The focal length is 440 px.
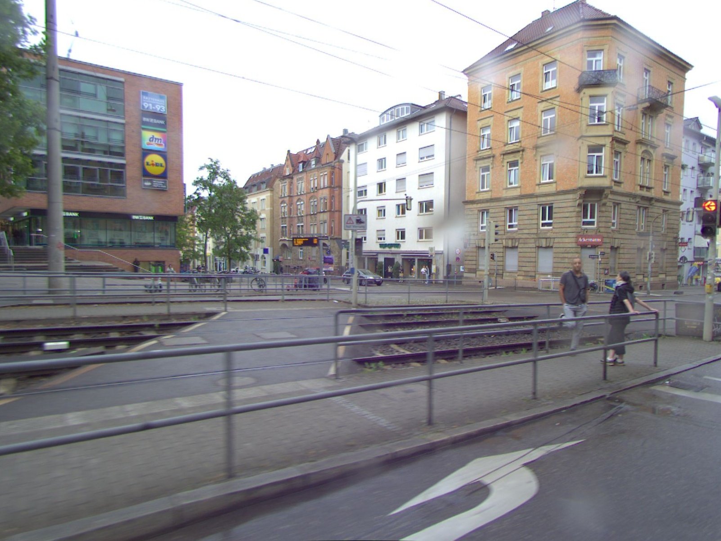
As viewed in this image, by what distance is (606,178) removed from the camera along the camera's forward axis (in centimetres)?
3273

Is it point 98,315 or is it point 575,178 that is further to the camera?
point 575,178

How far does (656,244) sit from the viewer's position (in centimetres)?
3958

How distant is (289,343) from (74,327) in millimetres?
4714

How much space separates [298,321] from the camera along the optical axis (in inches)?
429

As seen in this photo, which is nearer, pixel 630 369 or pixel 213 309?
pixel 630 369

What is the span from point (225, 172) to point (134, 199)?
44.7 ft

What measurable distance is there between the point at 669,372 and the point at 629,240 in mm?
34538

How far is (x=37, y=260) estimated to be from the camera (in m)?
26.6

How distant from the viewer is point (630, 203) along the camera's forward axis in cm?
3634

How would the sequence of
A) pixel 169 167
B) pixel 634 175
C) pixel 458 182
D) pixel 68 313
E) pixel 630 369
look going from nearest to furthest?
pixel 630 369 < pixel 68 313 < pixel 634 175 < pixel 169 167 < pixel 458 182

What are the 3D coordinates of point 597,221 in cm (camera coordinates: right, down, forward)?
(1813, -358, 3381)

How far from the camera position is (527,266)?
123 feet

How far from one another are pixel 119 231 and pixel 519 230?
3504 centimetres

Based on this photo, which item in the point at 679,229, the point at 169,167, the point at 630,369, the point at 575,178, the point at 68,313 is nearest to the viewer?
the point at 630,369

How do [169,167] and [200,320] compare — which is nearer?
[200,320]

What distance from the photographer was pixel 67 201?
35.2 meters

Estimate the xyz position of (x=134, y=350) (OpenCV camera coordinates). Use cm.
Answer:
(-358, 123, 706)

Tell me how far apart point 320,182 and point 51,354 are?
58.8 m

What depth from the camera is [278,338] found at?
850cm

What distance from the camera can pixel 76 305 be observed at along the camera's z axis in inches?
460

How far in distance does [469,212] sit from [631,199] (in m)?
13.3

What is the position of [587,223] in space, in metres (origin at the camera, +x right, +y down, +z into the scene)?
(17.52, -3.48, 34.15)
